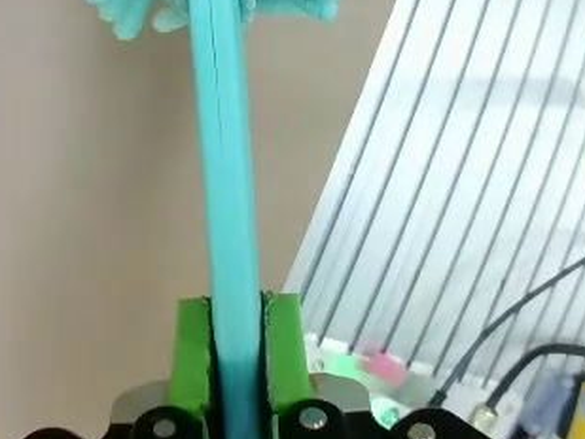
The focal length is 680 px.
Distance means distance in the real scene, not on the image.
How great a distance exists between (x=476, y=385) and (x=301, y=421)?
541 millimetres

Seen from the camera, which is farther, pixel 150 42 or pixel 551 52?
pixel 551 52

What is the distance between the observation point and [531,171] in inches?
23.02

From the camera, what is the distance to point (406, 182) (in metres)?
0.549

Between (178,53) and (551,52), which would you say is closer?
(178,53)

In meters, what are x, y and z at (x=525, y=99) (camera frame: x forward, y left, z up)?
(0.568, -0.204, 0.100)

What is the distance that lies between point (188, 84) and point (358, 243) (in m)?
0.251

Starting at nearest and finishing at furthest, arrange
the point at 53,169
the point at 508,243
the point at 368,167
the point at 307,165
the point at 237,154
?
the point at 237,154 → the point at 53,169 → the point at 307,165 → the point at 368,167 → the point at 508,243

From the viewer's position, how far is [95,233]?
0.340 metres

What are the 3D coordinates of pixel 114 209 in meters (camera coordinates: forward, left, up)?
(0.340, 0.090, 0.005)

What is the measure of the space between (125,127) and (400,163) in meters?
0.271

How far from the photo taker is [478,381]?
0.609 meters

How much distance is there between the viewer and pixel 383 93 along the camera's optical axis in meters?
0.526

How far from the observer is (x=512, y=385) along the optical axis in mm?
620

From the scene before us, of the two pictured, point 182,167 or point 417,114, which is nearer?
point 182,167

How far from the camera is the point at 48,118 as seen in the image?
31.9cm

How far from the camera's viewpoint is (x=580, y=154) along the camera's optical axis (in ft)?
1.961

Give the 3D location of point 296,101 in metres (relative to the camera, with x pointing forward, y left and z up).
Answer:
(0.357, -0.003, 0.062)

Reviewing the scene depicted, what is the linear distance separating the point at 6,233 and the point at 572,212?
1.626 ft

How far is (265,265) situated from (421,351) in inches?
10.53

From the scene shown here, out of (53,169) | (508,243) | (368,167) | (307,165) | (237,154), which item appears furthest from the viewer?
(508,243)

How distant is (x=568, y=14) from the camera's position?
1.852 ft

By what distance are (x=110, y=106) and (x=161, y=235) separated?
72 mm
